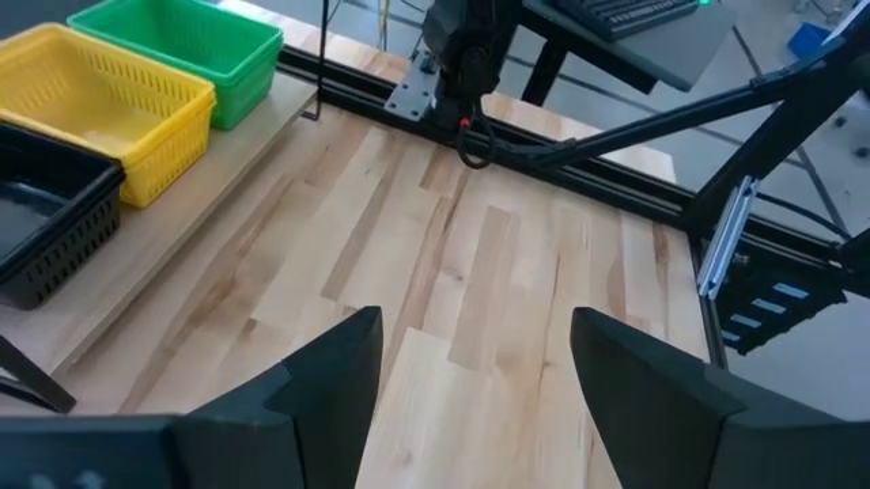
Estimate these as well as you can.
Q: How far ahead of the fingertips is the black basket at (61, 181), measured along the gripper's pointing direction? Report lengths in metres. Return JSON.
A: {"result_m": 0.238}
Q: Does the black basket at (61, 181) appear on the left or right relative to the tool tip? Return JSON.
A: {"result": "left"}
